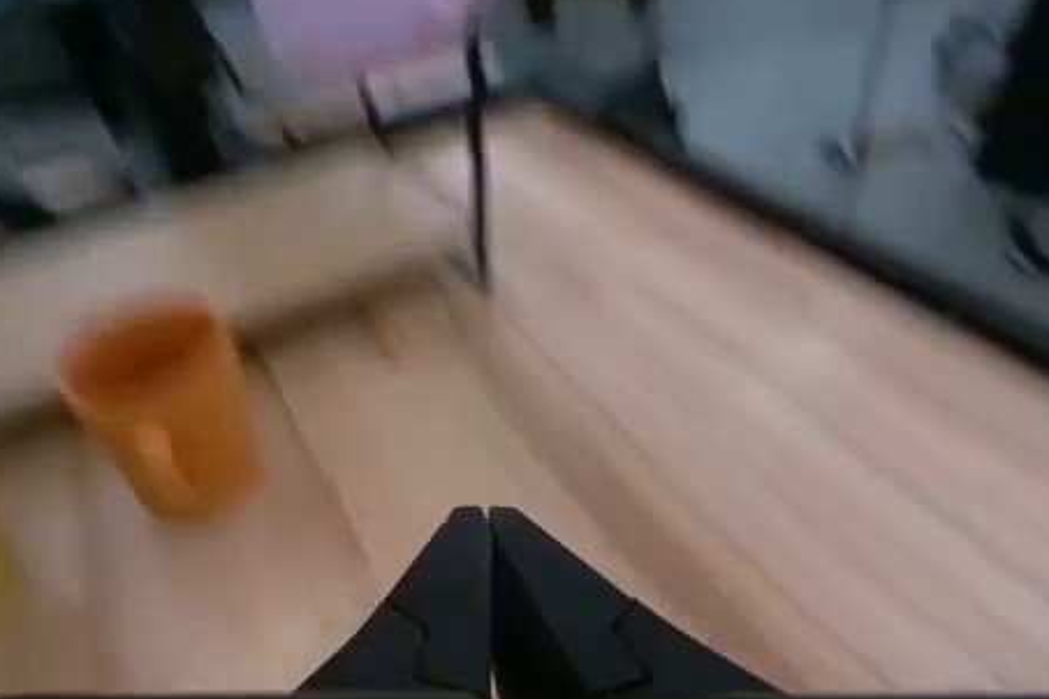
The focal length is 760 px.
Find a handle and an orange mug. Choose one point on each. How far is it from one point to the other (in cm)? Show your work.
Handle: pixel (156, 440), depth: about 34.9 cm
Orange mug: pixel (149, 369), depth: about 41.7 cm
Gap in the image plane: about 4.6 cm
Depth gap = 41.7 - 34.9 = 6.8 cm
Straight-line distance = sqrt(gap in the image plane^2 + depth gap^2) = sqrt(4.6^2 + 6.8^2) = 8.2 cm
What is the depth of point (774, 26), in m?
3.408
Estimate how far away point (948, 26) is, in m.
3.053
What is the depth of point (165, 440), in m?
0.351
